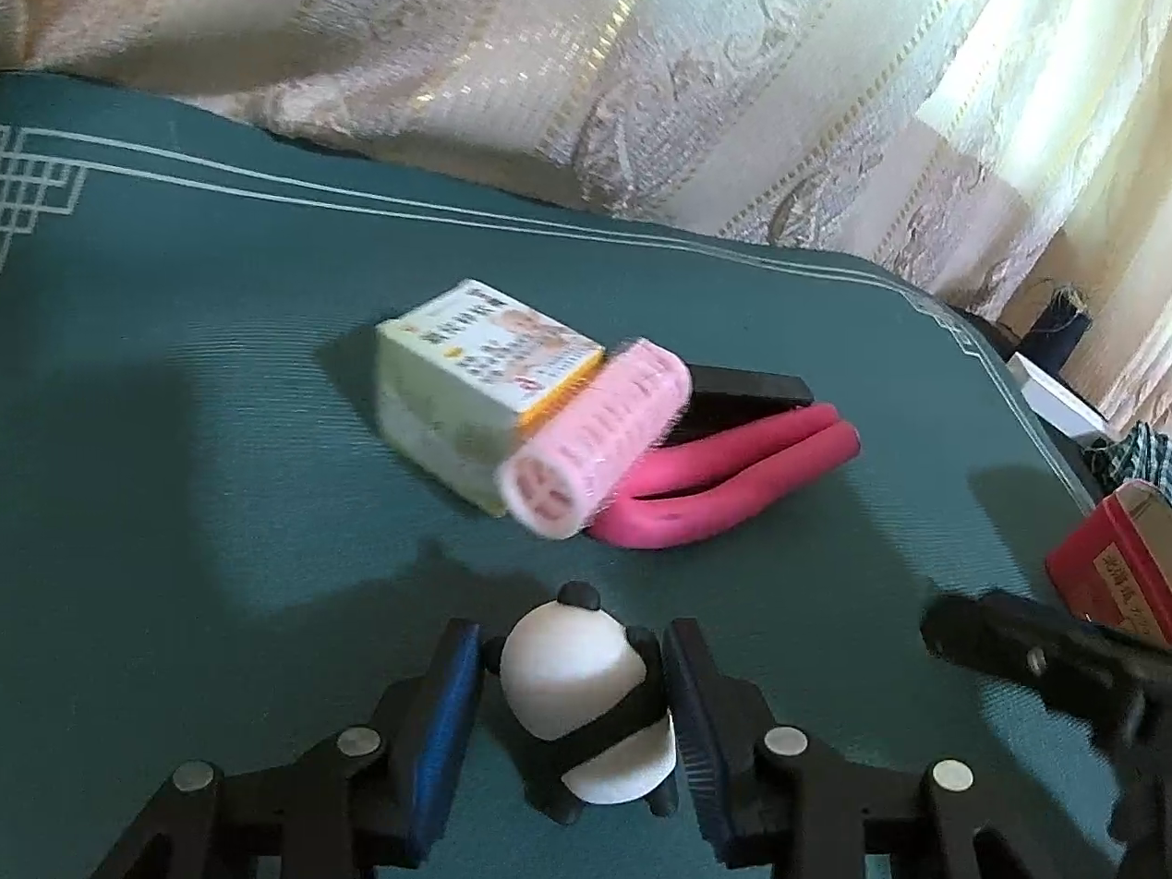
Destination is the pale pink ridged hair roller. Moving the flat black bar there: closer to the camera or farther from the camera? closer
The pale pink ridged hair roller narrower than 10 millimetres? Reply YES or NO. NO.
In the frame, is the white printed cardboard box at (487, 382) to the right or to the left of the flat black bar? left
